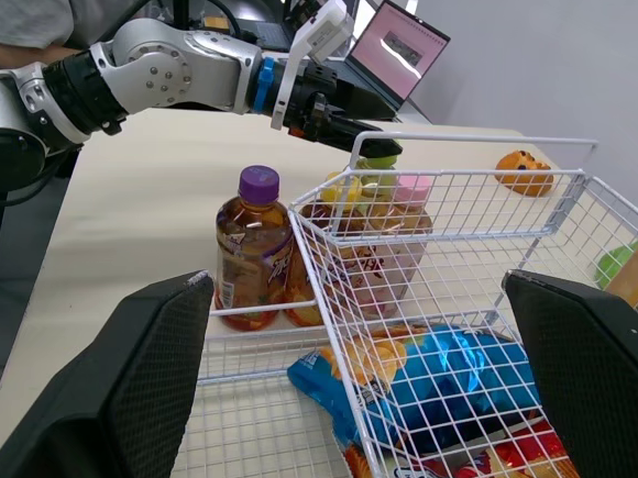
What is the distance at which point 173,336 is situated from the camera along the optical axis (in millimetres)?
75

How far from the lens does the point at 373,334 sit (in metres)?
0.319

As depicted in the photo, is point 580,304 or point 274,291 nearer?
point 580,304

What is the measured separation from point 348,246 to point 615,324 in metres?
0.212

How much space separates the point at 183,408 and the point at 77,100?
0.316m

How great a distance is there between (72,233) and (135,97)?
0.181m

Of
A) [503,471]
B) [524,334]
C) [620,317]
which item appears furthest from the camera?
[503,471]

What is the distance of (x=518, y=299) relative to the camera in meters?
0.098

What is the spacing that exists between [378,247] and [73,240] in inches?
12.02

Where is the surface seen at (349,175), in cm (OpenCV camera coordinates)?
(1.7, -3.6, 24.4)

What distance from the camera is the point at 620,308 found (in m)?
0.071

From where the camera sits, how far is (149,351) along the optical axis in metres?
0.066

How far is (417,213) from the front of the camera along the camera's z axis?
1.079 feet

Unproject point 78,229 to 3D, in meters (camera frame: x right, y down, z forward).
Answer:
(-0.245, -0.010, 0.443)

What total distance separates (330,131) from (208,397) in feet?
0.771

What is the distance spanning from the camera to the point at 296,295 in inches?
14.63

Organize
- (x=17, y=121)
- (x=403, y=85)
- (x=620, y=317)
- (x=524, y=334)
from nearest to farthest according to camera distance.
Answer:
(x=620, y=317), (x=524, y=334), (x=17, y=121), (x=403, y=85)

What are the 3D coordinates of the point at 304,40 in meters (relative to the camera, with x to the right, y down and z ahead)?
(-0.011, -0.153, 0.332)

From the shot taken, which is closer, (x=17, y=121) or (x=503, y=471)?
(x=503, y=471)

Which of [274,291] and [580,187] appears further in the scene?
[274,291]

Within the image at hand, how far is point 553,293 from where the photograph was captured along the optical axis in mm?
81

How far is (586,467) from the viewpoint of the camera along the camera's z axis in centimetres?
7.2
